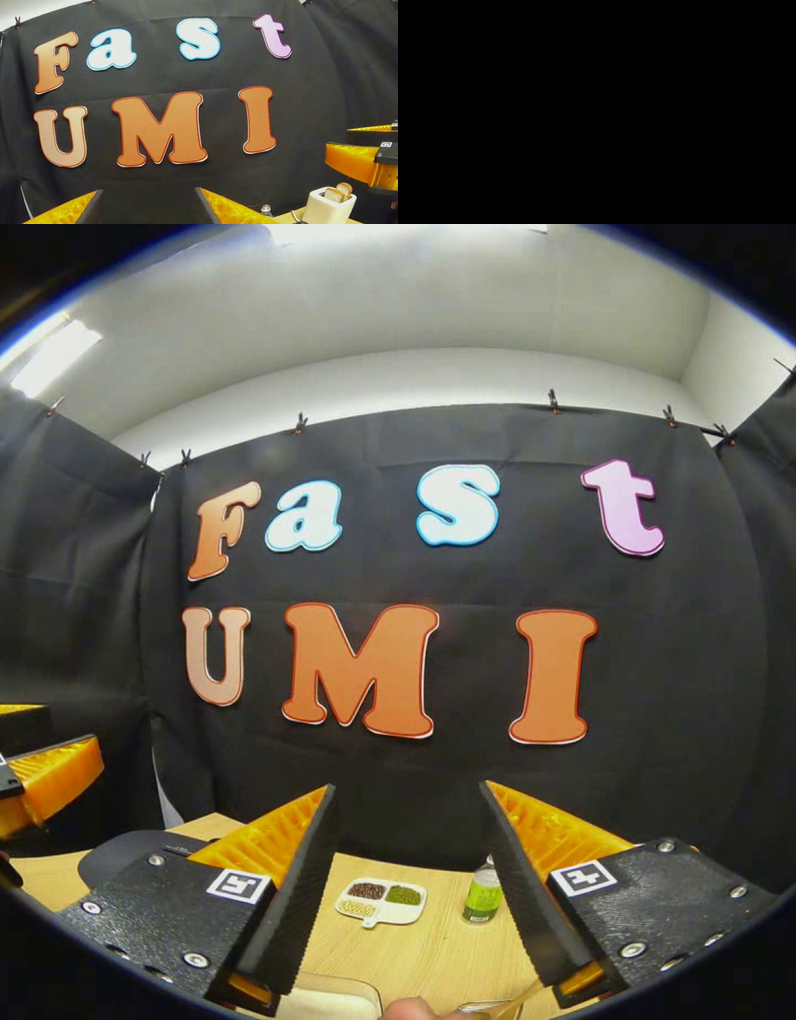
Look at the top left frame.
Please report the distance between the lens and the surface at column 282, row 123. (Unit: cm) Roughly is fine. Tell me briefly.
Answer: I'd estimate 75 cm.
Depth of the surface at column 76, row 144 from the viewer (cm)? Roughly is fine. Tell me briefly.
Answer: It's roughly 72 cm from the lens.
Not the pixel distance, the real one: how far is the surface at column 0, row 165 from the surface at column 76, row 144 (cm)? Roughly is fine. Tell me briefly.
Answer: 50 cm or so.
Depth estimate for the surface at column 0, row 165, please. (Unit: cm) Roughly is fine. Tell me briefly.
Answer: Its depth is about 55 cm.
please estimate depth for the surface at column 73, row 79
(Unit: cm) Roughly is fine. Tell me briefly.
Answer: 75 cm.
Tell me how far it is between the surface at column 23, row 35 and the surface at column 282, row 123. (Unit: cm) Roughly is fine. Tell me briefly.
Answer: 154 cm or so.
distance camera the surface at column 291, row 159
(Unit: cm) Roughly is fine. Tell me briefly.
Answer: The camera is 71 cm from the surface at column 291, row 159.
